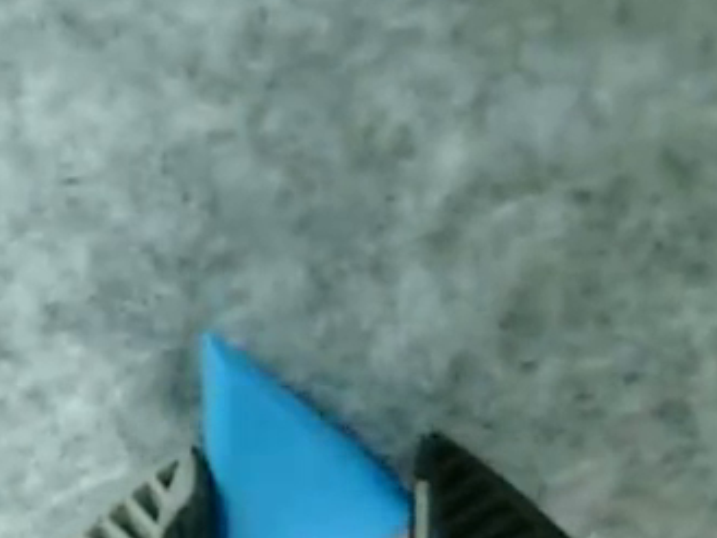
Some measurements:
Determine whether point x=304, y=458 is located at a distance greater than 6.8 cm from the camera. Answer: Yes
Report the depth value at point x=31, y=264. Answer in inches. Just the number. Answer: 4.1
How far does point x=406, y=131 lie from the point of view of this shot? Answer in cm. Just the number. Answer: 9.8
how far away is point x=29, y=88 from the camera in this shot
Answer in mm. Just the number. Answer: 96
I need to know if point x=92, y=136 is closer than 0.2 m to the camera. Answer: Yes
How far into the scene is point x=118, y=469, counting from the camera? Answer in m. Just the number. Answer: 0.114
